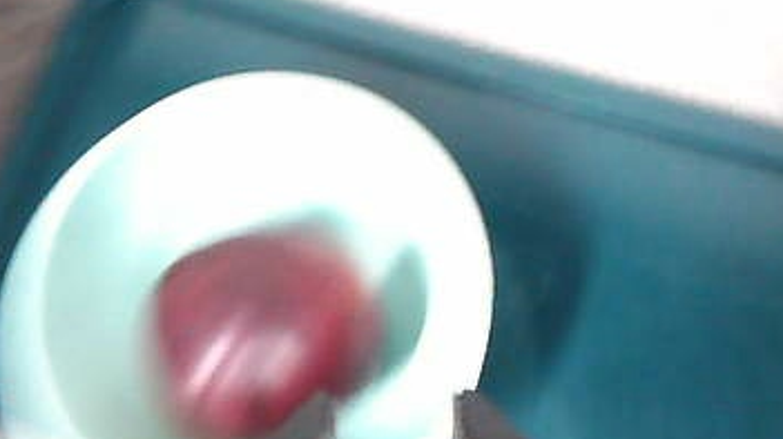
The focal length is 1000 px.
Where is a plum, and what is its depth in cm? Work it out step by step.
Pixel: (266, 319)
Endpoints: (163, 371), (362, 285)
Apparent size = √((362 − 163)² + (371 − 285)²) = 217 px
True size ≈ 5.3 cm
Distance from the camera = focal length × true size / apparent size = 1000 × 5.3 / 217 = 24.4 cm
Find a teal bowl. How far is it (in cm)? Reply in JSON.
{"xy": [246, 152], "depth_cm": 27.9}
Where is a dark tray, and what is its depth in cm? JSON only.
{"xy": [701, 264], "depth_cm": 27.8}
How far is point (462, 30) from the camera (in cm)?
31.4
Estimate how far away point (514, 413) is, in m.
0.28
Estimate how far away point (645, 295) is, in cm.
28.0
